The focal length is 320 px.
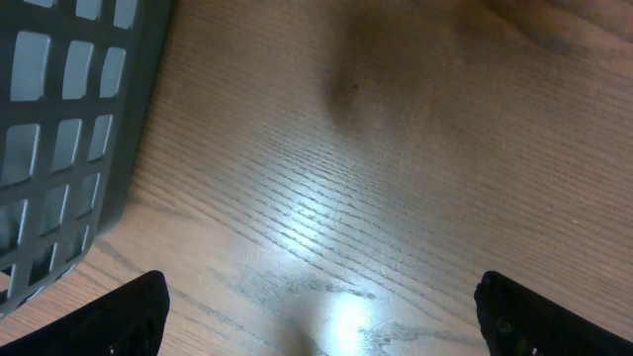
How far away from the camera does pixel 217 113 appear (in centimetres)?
21.5

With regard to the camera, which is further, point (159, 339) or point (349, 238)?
point (349, 238)

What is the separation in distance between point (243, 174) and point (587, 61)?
0.212 metres

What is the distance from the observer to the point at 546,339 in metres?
0.063

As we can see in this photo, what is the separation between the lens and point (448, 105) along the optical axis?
190mm

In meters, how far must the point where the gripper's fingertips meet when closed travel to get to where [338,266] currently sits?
0.133

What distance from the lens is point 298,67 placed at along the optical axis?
0.654ft

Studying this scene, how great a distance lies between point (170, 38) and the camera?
0.209 metres

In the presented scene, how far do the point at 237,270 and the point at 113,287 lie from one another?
0.115 m

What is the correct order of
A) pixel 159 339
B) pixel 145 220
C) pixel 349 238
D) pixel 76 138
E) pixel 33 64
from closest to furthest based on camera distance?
pixel 159 339 → pixel 33 64 → pixel 76 138 → pixel 349 238 → pixel 145 220

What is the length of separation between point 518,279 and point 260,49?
0.220m

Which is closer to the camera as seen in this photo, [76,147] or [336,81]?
[76,147]

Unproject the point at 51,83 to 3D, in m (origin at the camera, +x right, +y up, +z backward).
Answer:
(-0.107, 0.038, -0.128)

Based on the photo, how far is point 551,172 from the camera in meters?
0.188

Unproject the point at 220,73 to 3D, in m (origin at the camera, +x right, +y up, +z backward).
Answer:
(-0.064, 0.068, -0.208)

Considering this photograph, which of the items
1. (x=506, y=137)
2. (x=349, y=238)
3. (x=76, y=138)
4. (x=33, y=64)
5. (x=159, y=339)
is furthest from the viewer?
(x=349, y=238)

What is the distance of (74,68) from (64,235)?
0.098 m

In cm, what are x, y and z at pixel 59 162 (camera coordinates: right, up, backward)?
(-12.2, 0.8, -15.0)

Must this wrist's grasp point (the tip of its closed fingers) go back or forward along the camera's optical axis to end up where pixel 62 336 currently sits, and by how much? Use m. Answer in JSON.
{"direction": "back", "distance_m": 0.032}

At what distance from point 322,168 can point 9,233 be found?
0.159m

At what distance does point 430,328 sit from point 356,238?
0.083 metres

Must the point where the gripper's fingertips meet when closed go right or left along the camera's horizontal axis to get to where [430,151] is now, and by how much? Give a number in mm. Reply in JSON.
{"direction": "right", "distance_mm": 70}

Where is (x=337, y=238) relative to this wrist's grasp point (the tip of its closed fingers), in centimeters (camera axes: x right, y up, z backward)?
(1.4, -0.7, -12.5)

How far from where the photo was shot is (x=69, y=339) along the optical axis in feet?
0.211

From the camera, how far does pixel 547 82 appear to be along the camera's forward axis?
7.02 inches

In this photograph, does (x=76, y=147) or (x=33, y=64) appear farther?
(x=76, y=147)

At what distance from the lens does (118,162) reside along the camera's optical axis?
0.207m
